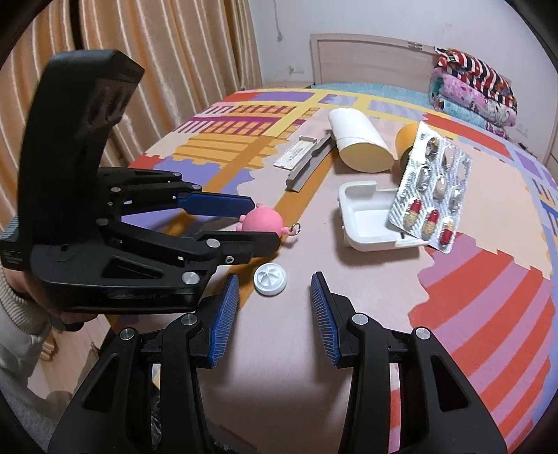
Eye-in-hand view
Q1. If each object's y is its pixel distance from the top edge of the image, which is nearer zero, the pill blister pack or the small white cap at pixel column 270, row 279?
(A) the small white cap
(B) the pill blister pack
A1. (B) the pill blister pack

Q2. To drag a selection box from the center of the pill blister pack to the center of the small white cap at pixel column 270, row 279 in top-origin pixel coordinates, would the y displacement be positive or negative?
(A) positive
(B) negative
A2. (A) positive

Q3. A crop window starts centred on the image; to move it farther from the pill blister pack, should it slide right or left?
(A) right
(B) left
A3. (B) left

Q4. If this photo is mirrored horizontally, which side of the pill blister pack will the small white cap at pixel column 270, row 279 be on, right or left?
(A) right
(B) left
A4. (A) right

